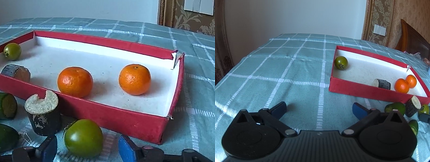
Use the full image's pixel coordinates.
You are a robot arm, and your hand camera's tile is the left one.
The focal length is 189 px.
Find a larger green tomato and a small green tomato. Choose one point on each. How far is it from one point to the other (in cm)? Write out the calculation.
Larger green tomato: at (83, 138), depth: about 15.3 cm
Small green tomato: at (12, 50), depth: about 33.2 cm
Offset in the image plane: about 18.4 cm
Depth offset = 33.2 - 15.3 = 17.9 cm
Distance = sqrt(offset in the image plane^2 + depth offset^2) = sqrt(18.4^2 + 17.9^2) = 25.7 cm
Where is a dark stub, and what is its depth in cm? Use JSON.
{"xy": [44, 117], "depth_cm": 17.6}
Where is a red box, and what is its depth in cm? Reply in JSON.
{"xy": [115, 119], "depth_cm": 18.1}
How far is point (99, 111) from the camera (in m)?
0.18
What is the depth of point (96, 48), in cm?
35.9
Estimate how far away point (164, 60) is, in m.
0.31
